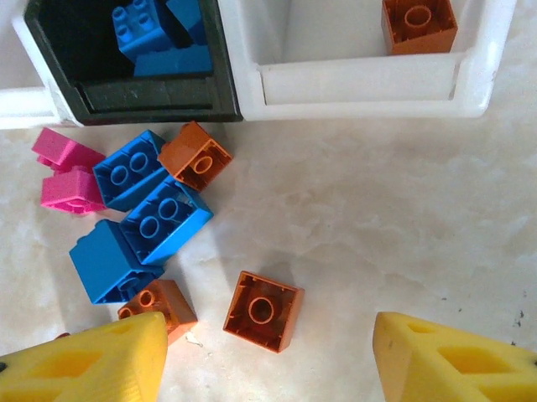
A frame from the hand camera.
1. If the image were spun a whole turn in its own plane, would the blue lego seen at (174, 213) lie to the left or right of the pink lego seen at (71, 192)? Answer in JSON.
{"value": "right"}
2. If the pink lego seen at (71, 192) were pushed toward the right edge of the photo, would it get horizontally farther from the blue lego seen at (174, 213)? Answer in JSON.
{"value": "no"}
